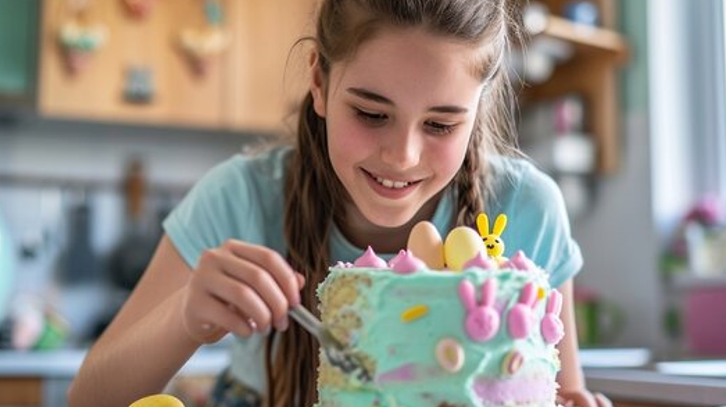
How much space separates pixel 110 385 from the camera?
1.17 metres

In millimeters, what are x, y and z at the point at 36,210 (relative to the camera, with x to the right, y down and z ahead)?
(-1030, 22, 3192)

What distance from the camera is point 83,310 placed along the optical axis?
3.24m

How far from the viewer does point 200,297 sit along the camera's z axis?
33.6 inches

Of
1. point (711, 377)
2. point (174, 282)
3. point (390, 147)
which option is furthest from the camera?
point (711, 377)

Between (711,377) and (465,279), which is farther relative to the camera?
(711,377)

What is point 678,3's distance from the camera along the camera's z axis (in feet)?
9.69

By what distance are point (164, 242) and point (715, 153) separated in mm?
2001

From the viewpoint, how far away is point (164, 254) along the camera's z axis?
132 centimetres

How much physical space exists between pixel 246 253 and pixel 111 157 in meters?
2.58

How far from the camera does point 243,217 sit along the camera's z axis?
1.37m

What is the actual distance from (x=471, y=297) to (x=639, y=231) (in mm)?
2214

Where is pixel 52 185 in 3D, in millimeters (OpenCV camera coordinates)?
(-989, -57, 3213)

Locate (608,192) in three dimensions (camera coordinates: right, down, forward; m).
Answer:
(0.74, -0.03, 3.00)

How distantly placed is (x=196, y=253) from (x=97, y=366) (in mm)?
204

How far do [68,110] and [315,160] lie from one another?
187 centimetres

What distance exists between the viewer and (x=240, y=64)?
3.24 meters

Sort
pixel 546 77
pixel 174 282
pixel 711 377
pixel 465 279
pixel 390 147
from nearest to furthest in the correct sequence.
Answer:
pixel 465 279
pixel 390 147
pixel 174 282
pixel 711 377
pixel 546 77

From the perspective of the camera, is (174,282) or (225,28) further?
(225,28)

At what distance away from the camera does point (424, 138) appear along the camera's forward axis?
109 cm

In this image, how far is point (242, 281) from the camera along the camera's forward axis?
824mm

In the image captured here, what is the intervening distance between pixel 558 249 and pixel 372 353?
621 mm
